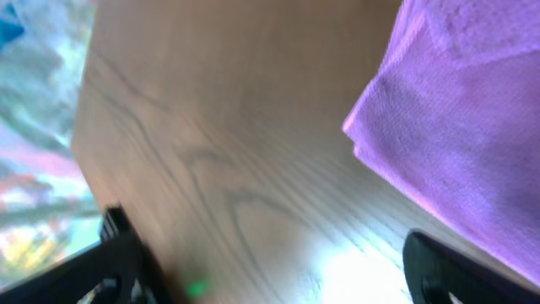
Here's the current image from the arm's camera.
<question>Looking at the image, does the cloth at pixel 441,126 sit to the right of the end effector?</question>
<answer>Yes.</answer>
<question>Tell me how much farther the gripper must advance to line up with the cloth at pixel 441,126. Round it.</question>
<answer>Approx. 0.05 m.</answer>
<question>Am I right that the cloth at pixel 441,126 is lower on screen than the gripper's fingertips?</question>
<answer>No.</answer>
